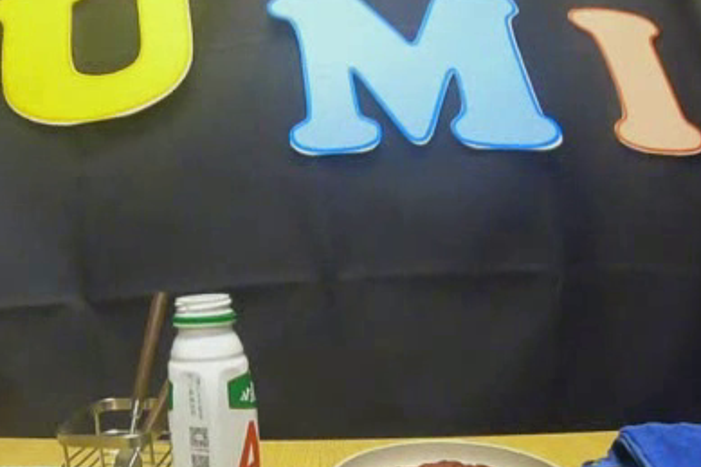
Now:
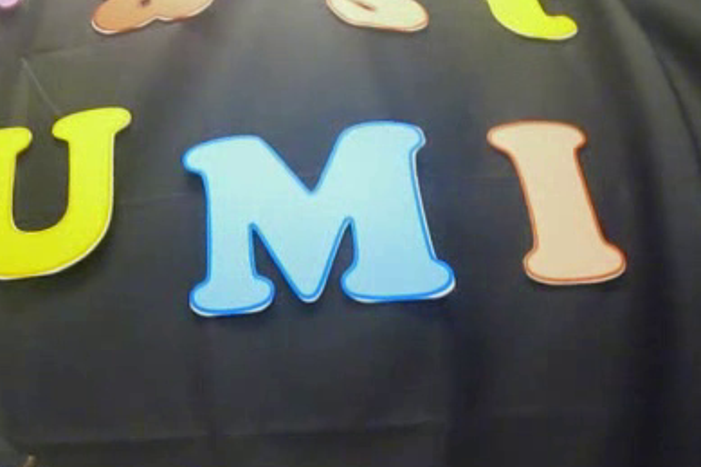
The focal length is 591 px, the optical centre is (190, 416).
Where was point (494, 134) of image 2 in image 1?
[575, 15]
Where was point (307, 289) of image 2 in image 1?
[416, 132]
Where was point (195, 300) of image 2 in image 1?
[296, 139]
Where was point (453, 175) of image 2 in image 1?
[543, 45]
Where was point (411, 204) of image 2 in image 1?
[512, 63]
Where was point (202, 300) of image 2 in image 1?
[304, 139]
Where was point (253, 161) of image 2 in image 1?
[345, 11]
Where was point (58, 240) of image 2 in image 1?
[132, 82]
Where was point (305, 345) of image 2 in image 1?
[415, 188]
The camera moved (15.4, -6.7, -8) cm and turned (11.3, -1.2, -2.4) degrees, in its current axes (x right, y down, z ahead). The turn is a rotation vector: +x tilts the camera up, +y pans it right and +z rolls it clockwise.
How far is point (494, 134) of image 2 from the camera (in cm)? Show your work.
Same point in image 1: (575, 15)
Lens distortion: too large to triangulate
Depth by eye ≈ 69.1 cm
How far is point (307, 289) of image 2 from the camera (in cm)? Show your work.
Same point in image 1: (416, 132)
Lens distortion: too large to triangulate
Depth by eye ≈ 75.9 cm
